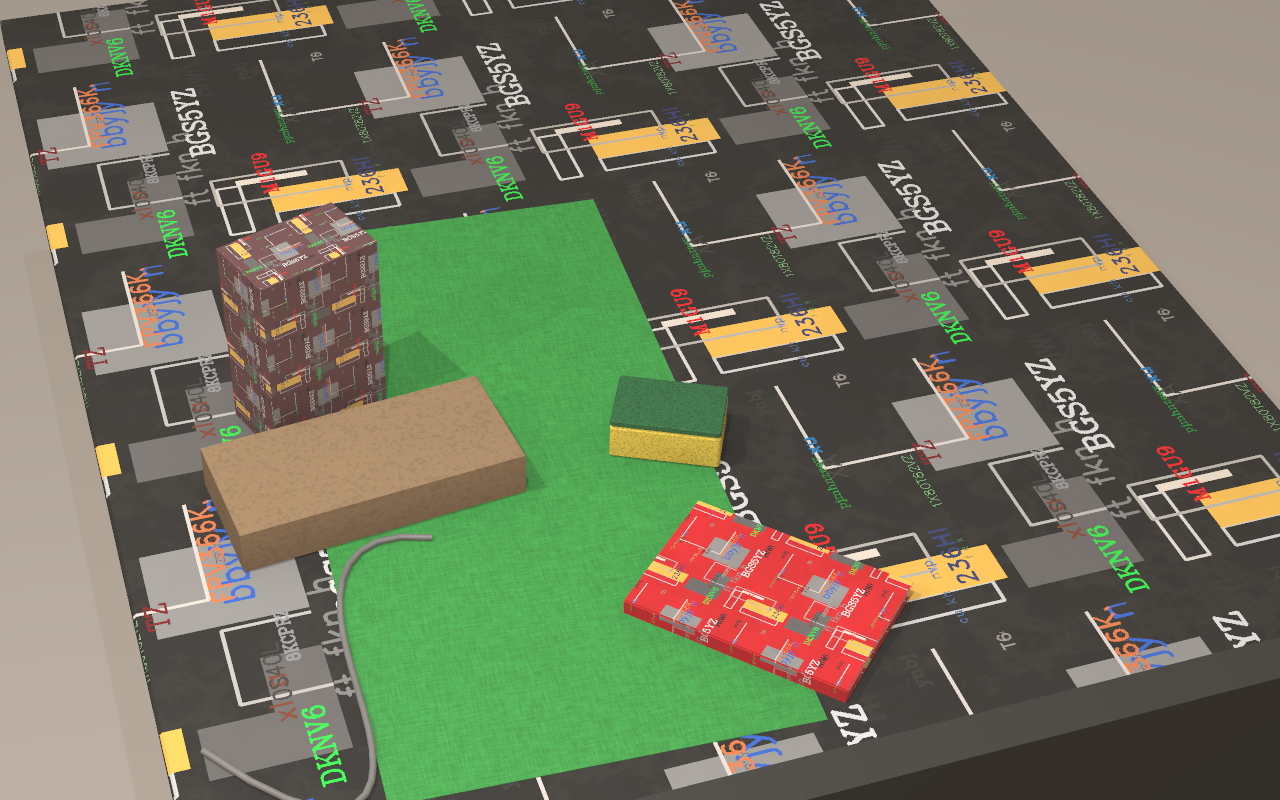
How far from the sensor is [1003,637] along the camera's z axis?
151.2 centimetres

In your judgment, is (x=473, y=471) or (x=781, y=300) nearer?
(x=473, y=471)

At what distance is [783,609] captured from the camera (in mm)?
1507

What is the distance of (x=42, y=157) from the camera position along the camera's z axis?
1.92m

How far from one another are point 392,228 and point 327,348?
28.0 cm

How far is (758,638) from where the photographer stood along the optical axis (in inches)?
58.48

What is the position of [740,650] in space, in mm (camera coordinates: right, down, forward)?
(70, 174, 1480)

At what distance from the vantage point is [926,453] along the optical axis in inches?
65.25

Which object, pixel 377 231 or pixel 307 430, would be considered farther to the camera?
pixel 377 231

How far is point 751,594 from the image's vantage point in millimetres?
1518

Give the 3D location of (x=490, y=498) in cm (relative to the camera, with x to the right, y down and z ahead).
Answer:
(-11.2, 7.4, 159.6)

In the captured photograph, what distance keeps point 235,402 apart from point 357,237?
180 mm

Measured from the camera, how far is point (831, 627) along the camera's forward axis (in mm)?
1496

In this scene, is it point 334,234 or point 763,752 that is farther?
point 334,234

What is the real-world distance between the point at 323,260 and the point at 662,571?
0.33 metres

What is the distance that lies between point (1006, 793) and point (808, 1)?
1.43 metres

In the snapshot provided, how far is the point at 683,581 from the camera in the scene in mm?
1525
